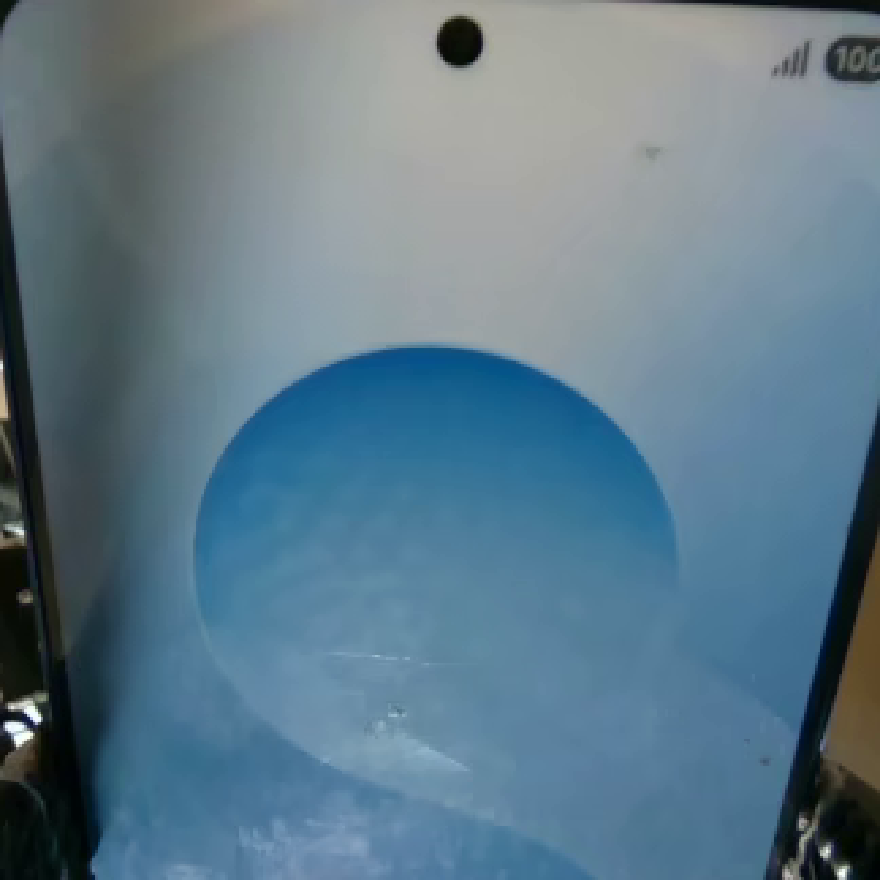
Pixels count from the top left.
**Question:** the 3d offset from hand to the phone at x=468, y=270 in hand frame
Use cm. Roughly is fine.
**Answer:** 0 centimeters to the right, 6 centimeters up, 0 centimeters forward

